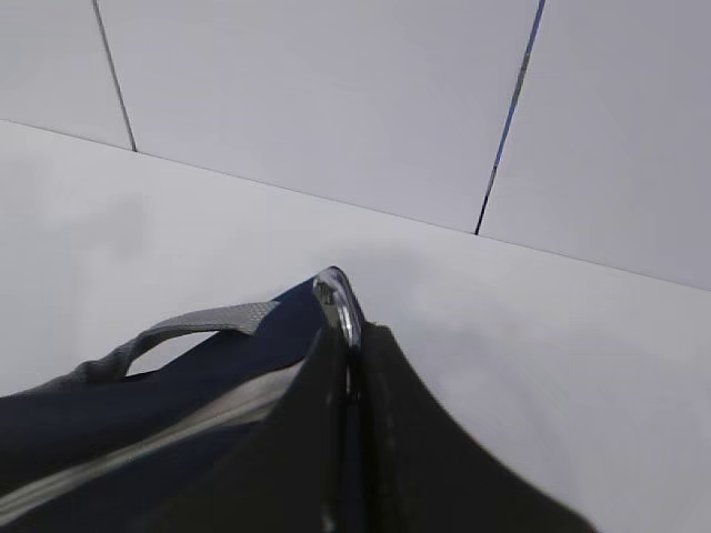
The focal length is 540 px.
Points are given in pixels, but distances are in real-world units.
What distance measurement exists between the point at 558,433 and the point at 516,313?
11.2 cm

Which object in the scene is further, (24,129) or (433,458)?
(24,129)

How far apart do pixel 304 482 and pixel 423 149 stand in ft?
1.497

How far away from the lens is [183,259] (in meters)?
0.528

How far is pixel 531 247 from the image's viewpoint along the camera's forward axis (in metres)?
0.542

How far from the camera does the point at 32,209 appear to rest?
0.575 m

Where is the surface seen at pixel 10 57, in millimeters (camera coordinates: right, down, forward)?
(-370, -202, 584)

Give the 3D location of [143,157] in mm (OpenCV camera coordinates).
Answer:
(-250, -104, 639)

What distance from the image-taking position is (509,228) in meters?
0.534

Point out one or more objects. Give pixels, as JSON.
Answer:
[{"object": "metal zipper ring", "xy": [339, 301]}]

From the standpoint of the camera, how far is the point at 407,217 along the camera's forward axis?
1.862 feet

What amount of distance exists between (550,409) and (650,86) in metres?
0.252

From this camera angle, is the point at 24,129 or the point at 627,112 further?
the point at 24,129

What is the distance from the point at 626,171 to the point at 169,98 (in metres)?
0.433

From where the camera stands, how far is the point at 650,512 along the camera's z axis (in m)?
0.373

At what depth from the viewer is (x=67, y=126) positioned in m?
0.633

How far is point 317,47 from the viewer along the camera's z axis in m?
0.463
